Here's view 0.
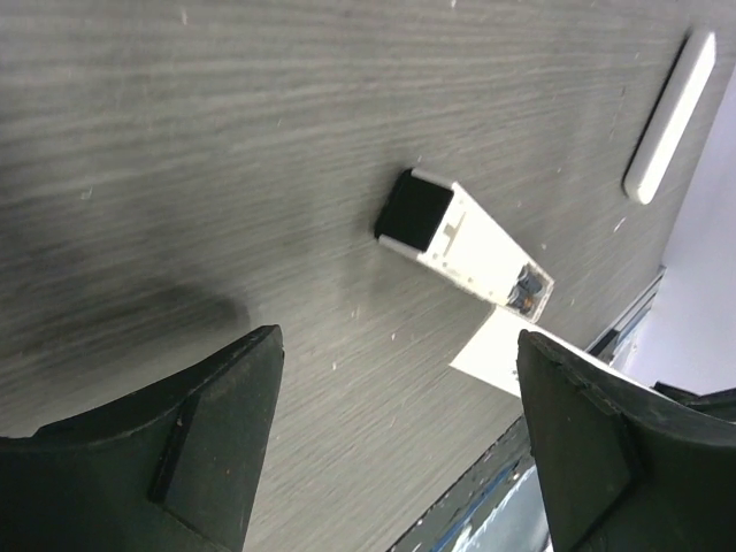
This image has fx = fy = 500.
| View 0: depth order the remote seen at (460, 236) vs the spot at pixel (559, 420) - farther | the remote seen at (460, 236) |
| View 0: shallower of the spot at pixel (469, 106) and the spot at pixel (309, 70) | the spot at pixel (309, 70) |
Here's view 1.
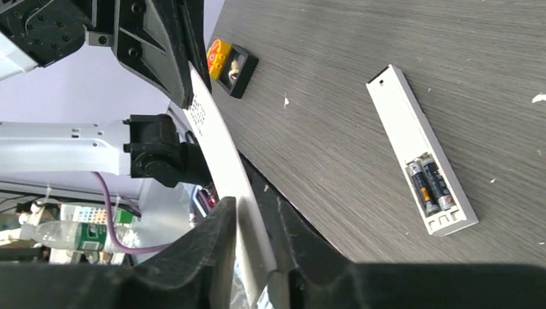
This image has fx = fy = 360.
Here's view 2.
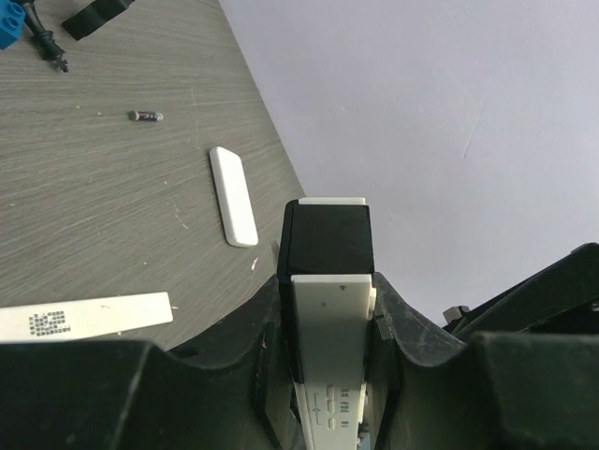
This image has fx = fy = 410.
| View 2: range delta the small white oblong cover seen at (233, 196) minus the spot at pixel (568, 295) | 36.4 centimetres |
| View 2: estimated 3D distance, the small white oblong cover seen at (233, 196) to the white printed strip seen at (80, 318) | 25.7 centimetres |
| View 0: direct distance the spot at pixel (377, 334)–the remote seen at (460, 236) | 5.6 centimetres |
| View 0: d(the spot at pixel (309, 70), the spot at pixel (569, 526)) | 12.7 centimetres |
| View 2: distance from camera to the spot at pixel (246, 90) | 73.2 centimetres |
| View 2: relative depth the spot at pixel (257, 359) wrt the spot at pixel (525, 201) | -65.1 centimetres |
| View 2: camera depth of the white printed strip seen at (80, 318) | 31.4 centimetres |
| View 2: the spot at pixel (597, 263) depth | 17.0 centimetres |
